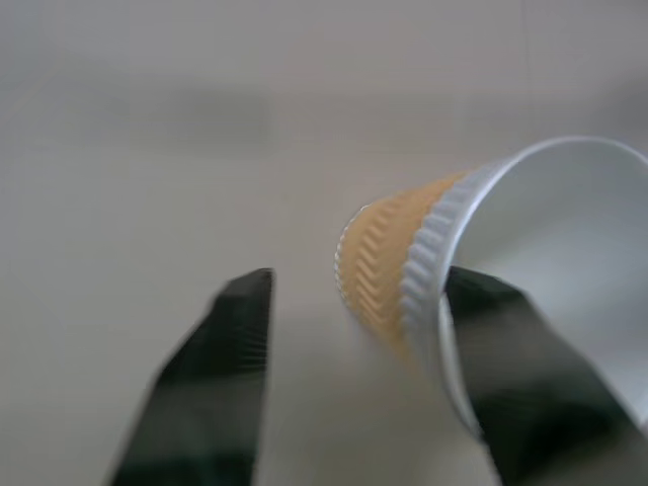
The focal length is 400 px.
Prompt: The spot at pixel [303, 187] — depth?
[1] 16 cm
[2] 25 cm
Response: 1

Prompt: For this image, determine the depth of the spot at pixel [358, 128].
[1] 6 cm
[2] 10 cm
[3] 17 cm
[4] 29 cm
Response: 3

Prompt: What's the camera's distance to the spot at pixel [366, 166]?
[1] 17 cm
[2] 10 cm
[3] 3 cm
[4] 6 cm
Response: 1

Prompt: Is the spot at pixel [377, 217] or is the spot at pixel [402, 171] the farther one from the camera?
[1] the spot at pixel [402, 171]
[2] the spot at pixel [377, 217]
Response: 1

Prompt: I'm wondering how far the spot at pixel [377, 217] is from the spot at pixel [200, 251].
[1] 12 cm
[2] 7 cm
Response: 2

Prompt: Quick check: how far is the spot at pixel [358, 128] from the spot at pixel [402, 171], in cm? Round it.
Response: 3 cm

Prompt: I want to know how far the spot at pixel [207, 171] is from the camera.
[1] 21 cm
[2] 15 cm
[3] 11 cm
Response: 2

